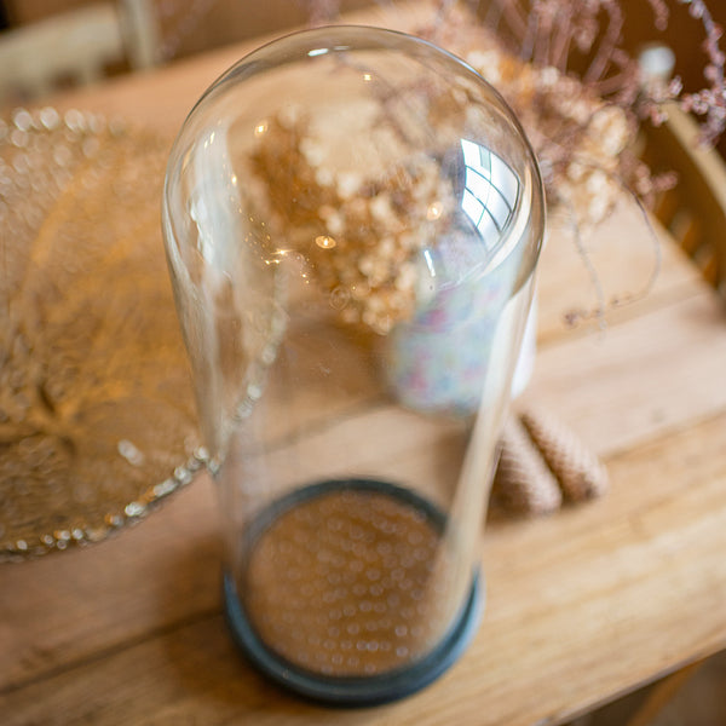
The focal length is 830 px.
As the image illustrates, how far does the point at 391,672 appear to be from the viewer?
1.78ft

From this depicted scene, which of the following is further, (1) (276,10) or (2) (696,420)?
(1) (276,10)

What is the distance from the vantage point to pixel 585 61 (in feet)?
4.69

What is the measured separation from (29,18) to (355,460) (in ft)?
4.34

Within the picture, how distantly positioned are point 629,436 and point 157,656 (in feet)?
1.31

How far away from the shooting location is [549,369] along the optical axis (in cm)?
71

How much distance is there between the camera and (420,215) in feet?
1.53

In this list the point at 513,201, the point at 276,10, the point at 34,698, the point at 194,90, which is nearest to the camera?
the point at 513,201

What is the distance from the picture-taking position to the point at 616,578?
599 mm

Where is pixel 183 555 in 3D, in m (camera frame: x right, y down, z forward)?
(-0.13, 0.14, 0.61)

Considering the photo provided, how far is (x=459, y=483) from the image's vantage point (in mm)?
615

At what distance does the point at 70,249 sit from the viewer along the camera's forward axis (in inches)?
27.5

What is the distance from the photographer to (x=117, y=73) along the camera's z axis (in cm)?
165

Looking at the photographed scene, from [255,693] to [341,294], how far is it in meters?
0.27

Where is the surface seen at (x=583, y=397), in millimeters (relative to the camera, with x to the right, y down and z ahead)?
(186, 29, 700)

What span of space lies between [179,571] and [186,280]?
10.6 inches

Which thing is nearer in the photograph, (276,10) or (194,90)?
(194,90)

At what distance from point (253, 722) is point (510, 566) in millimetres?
209

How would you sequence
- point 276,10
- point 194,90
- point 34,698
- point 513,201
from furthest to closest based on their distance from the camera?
point 276,10
point 194,90
point 34,698
point 513,201

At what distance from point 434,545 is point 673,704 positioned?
67 cm

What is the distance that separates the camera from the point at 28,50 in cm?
93

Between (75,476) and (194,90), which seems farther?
(194,90)

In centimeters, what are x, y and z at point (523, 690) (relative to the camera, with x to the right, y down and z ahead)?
(11, 21, 54)
